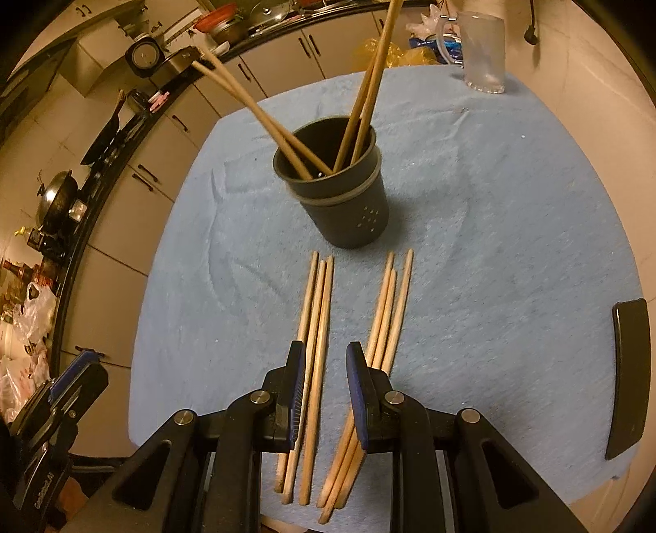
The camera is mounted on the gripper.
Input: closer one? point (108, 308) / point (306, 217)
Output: point (306, 217)
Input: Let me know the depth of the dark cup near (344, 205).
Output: 17.9 cm
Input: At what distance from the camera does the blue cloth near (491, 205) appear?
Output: 20.5 cm
